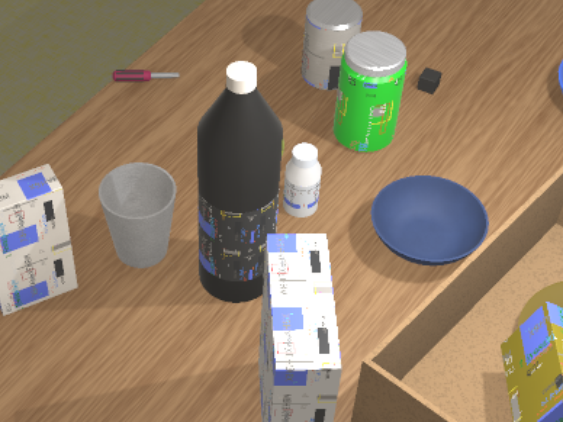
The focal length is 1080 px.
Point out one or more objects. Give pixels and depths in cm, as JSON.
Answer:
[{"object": "cup", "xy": [138, 200], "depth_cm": 129.4}, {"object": "can", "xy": [328, 38], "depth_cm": 144.4}]

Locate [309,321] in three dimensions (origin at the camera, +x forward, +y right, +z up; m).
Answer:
(0.975, 0.025, -0.099)

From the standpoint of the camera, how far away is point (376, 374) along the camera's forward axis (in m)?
1.06

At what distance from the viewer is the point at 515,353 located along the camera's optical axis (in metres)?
1.15

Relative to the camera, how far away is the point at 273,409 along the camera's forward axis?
98.6 centimetres

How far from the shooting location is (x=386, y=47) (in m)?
1.36

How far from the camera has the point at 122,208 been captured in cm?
128.9

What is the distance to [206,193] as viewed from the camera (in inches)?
44.99

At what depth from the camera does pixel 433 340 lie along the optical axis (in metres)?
1.21

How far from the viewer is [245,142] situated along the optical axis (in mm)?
1081
